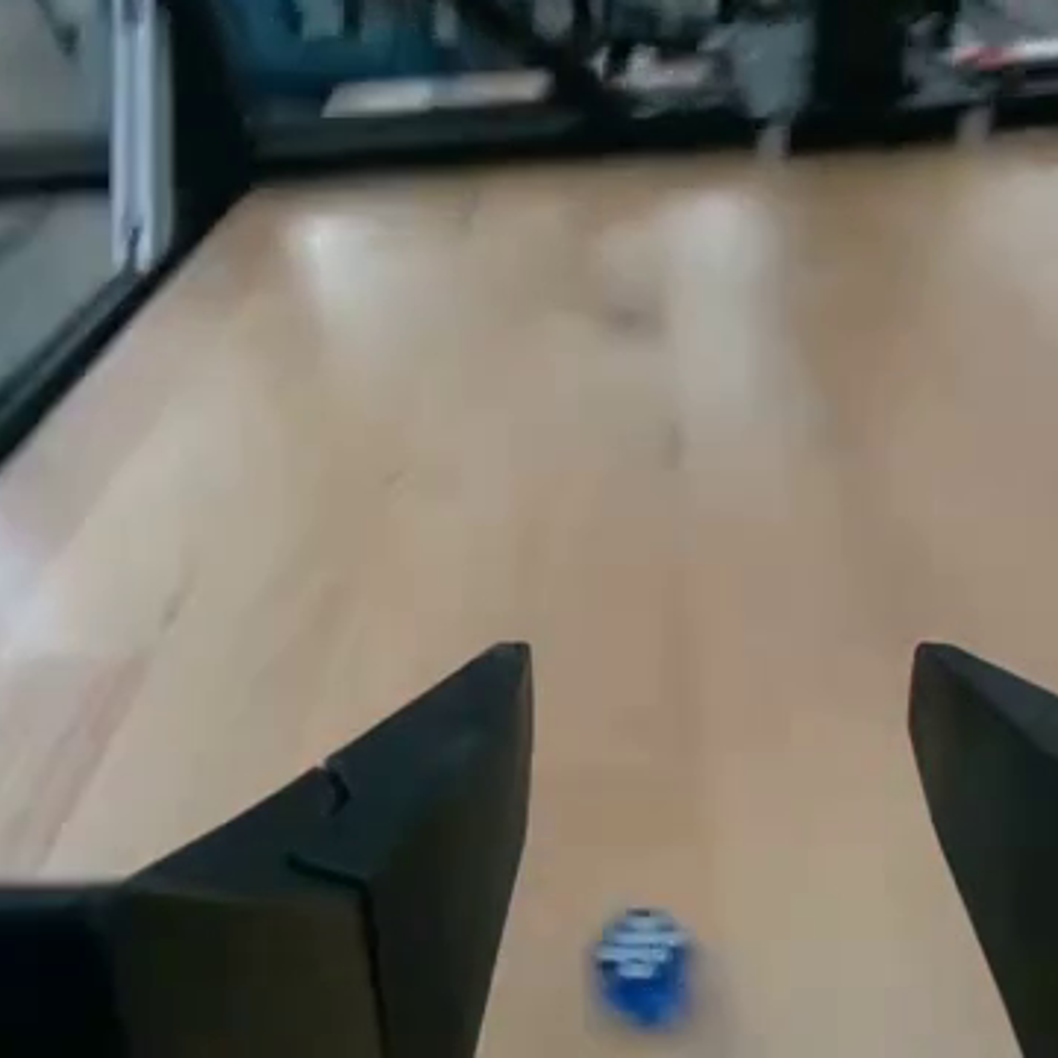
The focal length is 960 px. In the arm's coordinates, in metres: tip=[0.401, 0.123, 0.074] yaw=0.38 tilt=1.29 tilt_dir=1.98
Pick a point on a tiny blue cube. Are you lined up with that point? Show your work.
Tiny blue cube: at (645, 938)
Where the gripper would land if lowered vertically: (760, 1043)
Gap right in the image ≈ -0.019 m
Gap up in the image ≈ 0.013 m
Image right, in the arm's axes = (cos(yaw), sin(yaw)) = (cos(0.38), sin(0.38)) = (0.929, 0.371)
Image up, in the arm's axes = (-sin(yaw), cos(yaw)) = (-0.371, 0.929)
Move = gap right × image right + gap up × image up = -0.019 × (0.929, 0.371) + 0.013 × (-0.371, 0.929) = (-0.022, 0.005) m
Goal = tip + move = (0.401, 0.123) + (-0.022, 0.005) = (0.379, 0.128) m
Length of the move = √((-0.022)² + 0.005²) = 0.023 m
Lined up (within 0.02 m)? 0.023 ≥ 0.02, so no
